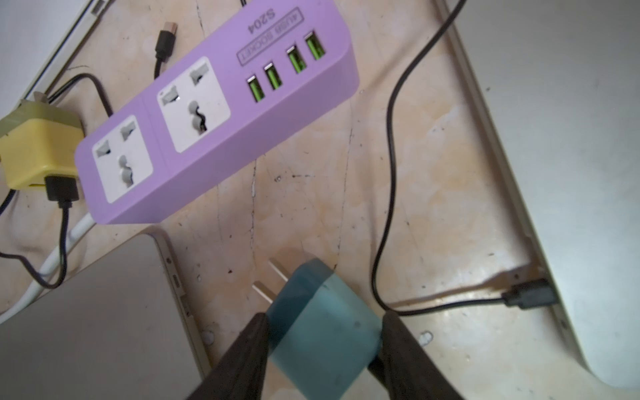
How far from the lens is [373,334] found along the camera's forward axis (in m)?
0.087

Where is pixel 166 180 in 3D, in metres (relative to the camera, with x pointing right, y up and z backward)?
(-0.076, 0.008, -0.110)

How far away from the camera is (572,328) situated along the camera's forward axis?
8.5 cm

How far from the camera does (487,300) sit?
96 mm

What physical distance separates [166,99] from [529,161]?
0.550ft

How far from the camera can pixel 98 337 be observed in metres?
0.138

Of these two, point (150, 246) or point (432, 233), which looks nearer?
point (432, 233)

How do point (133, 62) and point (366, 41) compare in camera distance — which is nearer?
point (366, 41)

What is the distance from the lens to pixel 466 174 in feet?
0.347

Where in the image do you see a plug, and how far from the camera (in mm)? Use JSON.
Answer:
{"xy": [530, 293], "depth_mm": 90}

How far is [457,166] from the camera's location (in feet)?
0.351

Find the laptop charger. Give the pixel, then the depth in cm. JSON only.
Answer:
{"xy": [311, 302], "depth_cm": 8.9}

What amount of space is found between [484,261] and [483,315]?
0.075 ft

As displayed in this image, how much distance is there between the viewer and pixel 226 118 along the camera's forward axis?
10.3 centimetres

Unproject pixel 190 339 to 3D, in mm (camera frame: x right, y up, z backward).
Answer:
(-74, -74, -126)

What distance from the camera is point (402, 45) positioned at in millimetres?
116

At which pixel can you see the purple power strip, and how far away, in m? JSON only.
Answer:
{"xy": [214, 114], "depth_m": 0.105}

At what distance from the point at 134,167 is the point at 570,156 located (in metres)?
0.194

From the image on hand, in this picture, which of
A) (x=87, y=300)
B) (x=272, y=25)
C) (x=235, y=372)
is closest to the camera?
(x=235, y=372)

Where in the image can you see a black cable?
[392,174]

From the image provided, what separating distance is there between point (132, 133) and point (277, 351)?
0.402 ft
